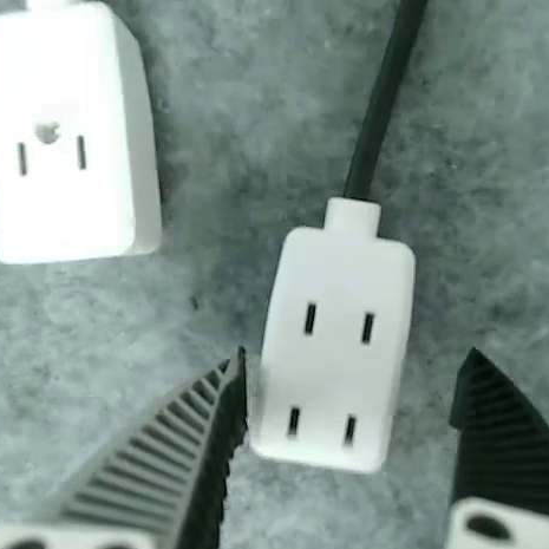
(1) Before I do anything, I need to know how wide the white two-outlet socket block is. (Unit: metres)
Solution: It's about 0.029 m across.
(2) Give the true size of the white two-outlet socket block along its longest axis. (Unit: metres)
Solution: Around 0.056 m long.
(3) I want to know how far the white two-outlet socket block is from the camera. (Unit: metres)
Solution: About 0.109 m from the camera.
